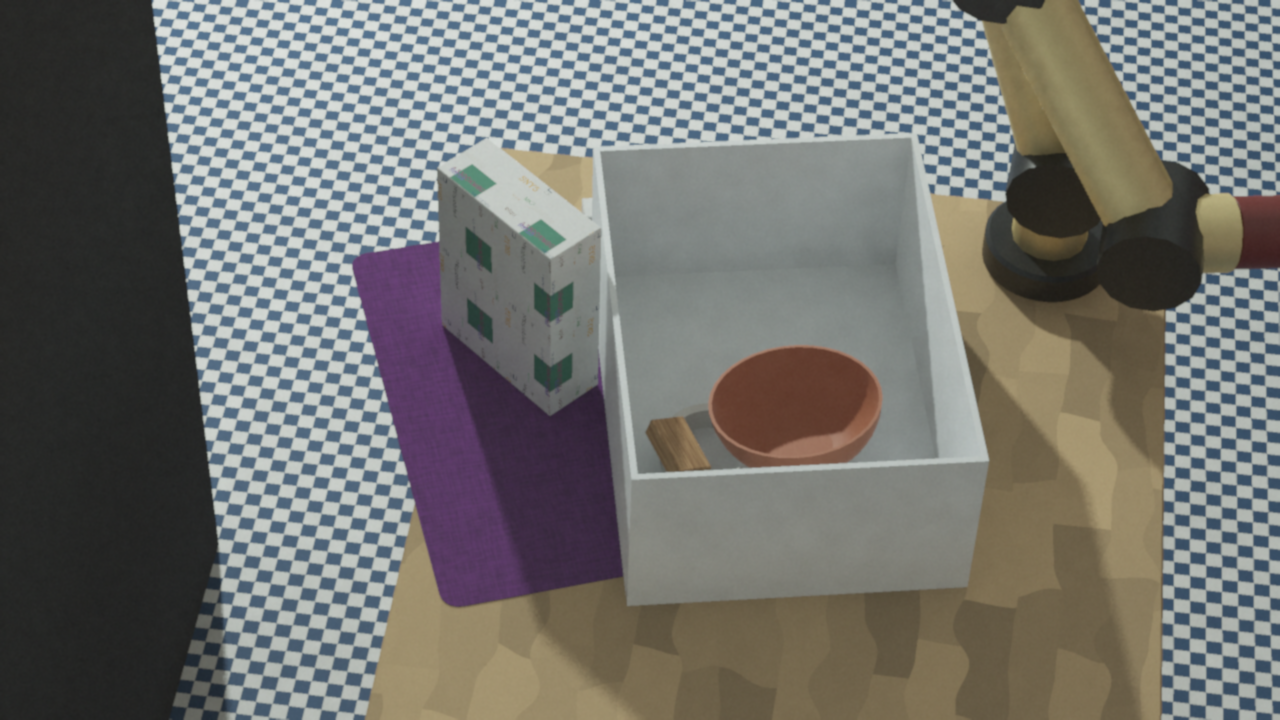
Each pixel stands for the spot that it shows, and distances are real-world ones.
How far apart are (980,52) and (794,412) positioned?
1.560 metres

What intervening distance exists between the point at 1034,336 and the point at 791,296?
9.18 inches

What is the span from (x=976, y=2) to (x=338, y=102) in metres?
1.601

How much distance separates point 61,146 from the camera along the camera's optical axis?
8.710ft

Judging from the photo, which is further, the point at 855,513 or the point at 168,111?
the point at 168,111

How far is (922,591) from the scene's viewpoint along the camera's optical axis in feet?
8.631

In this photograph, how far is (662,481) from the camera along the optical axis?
8.171 ft

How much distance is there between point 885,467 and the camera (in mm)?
2503

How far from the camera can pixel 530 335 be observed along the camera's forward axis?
2.705m

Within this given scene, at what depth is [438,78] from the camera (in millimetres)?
4107

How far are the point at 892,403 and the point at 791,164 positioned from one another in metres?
0.240

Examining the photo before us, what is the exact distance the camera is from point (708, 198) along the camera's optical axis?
9.213ft

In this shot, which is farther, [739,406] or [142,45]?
[142,45]

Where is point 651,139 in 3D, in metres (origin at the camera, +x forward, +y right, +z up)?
(4.036, 0.015, 0.296)

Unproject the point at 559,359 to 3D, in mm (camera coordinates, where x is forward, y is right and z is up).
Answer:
(2710, -73, 0)

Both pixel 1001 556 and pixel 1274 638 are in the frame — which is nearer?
pixel 1001 556

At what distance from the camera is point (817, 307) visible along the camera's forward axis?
112.37 inches
